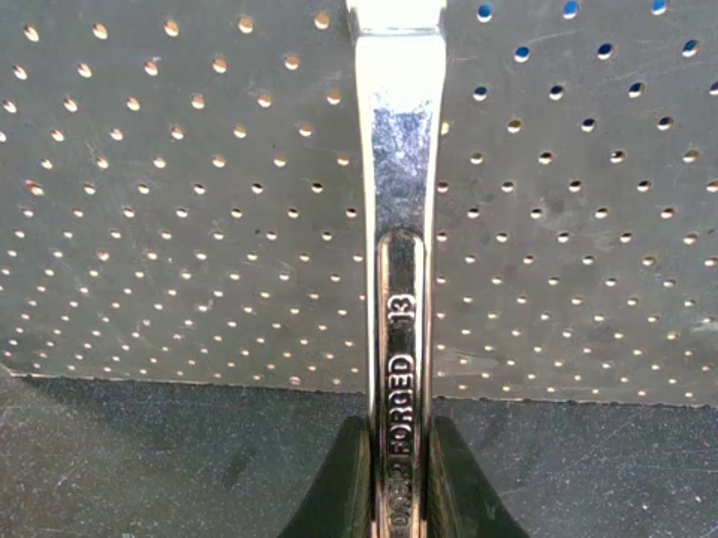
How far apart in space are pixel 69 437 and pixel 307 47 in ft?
0.95

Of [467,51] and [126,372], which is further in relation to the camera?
[126,372]

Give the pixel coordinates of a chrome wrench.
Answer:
(404, 224)

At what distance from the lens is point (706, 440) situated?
26.3 centimetres

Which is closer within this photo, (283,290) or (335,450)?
(335,450)

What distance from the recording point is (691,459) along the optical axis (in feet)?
0.85

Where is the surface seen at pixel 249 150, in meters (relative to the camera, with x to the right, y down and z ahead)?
(-0.043, -0.047, 0.196)

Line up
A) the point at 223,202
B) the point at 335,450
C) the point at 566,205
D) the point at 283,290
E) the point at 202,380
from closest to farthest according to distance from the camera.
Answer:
1. the point at 335,450
2. the point at 566,205
3. the point at 223,202
4. the point at 283,290
5. the point at 202,380

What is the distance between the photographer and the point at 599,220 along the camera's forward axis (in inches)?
7.65

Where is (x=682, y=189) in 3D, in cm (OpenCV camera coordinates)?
(12.5, -3.1, 17.9)

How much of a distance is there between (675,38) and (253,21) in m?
0.13

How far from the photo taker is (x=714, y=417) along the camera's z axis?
271 mm

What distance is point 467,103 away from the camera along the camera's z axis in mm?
168

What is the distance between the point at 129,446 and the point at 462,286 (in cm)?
23.1

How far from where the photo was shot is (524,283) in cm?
22.5

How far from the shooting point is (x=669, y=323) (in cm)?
23.0

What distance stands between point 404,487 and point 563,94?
5.42 inches

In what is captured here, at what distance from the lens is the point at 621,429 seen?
27.4cm
